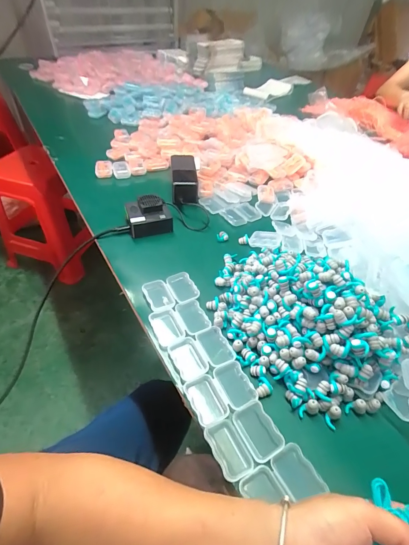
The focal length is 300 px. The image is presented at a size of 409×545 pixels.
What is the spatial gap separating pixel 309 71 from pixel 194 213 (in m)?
2.419

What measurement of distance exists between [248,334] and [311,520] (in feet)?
0.686

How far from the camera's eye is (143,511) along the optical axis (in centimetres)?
22.5

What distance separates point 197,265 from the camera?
0.558 m

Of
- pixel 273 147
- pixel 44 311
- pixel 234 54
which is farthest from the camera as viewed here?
pixel 44 311

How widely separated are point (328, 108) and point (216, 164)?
58.5 cm

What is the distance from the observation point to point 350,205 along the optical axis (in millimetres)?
634

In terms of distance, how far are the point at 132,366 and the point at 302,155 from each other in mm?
913

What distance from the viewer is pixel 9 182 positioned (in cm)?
129.8

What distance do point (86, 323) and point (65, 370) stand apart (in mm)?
241

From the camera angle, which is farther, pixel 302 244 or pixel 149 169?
pixel 149 169

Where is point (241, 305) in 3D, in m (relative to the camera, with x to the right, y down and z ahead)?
(0.053, 0.047, 0.428)

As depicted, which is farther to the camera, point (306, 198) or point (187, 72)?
point (187, 72)

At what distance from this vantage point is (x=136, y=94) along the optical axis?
1.000 metres

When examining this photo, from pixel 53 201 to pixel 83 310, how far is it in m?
0.498

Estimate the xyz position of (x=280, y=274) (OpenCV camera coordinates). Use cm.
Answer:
(10.2, 0.3, 40.7)

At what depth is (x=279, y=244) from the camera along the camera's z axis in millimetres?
525

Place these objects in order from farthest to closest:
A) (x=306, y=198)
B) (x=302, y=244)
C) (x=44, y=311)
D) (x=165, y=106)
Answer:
(x=44, y=311) > (x=165, y=106) > (x=306, y=198) > (x=302, y=244)

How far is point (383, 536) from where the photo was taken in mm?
210

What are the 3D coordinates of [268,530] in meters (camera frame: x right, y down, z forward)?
(0.045, 0.182, 0.213)

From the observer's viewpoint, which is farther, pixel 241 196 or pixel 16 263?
pixel 16 263

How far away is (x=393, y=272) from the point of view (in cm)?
39.3

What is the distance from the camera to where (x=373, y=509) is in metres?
0.217
